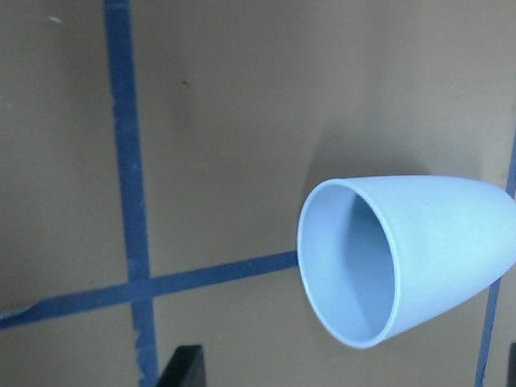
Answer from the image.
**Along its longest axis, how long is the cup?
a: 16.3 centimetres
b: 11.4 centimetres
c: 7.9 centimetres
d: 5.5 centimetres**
b

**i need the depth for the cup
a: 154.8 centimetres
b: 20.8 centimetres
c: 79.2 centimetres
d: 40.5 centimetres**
b

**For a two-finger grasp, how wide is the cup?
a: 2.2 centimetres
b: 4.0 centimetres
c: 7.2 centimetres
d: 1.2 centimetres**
c

